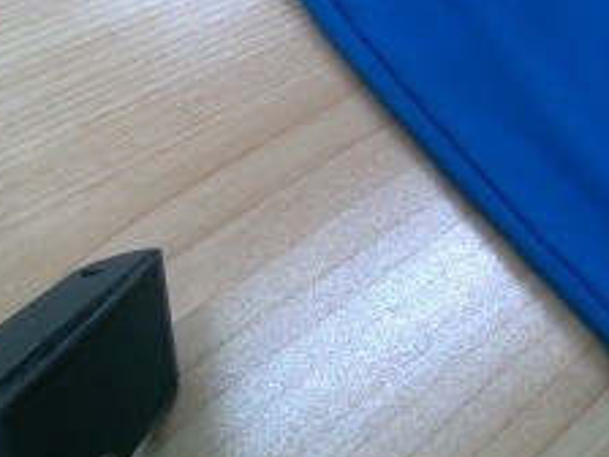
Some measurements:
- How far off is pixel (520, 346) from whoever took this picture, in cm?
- Its depth is about 9.4 cm.
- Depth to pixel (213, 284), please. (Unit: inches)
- It's about 4.2 in away.
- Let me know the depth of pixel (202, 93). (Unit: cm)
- Somewhere near 12.9 cm.
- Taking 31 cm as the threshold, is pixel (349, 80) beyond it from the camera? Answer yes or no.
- no
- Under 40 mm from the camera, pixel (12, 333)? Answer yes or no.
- no
